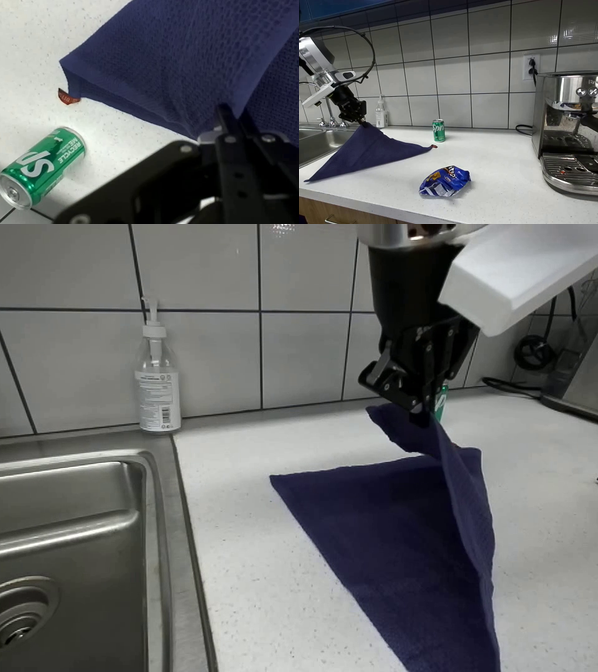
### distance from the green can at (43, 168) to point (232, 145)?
~32.9 cm

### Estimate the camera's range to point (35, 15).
~38.7 cm

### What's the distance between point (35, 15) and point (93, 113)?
~13.8 cm

